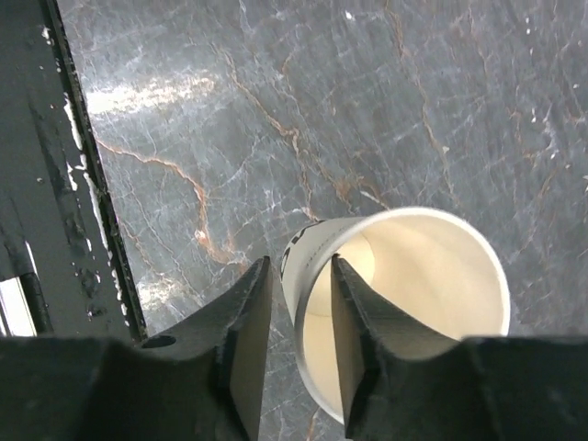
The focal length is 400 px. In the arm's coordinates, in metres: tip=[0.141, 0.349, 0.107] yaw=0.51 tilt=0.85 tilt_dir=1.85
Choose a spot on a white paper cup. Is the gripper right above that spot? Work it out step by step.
White paper cup: at (416, 252)
Where the gripper would land: (262, 238)
Error right in the picture ≈ 0.068 m
Error up in the picture ≈ -0.001 m
Picture right, in the arm's axes = (cos(yaw), sin(yaw)) = (cos(0.51), sin(0.51)) = (0.873, 0.488)
Picture up, in the arm's axes = (-sin(yaw), cos(yaw)) = (-0.488, 0.873)
Move = error right × picture right + error up × picture up = 0.068 × (0.873, 0.488) + (-0.001) × (-0.488, 0.873) = (0.060, 0.032) m
Goal = tip + move = (0.141, 0.349) + (0.060, 0.032) = (0.201, 0.381) m
Distance to move = √(0.060² + 0.032²) = 0.068 m
Lined up (within 0.02 m)? 0.068 ≥ 0.02, so no
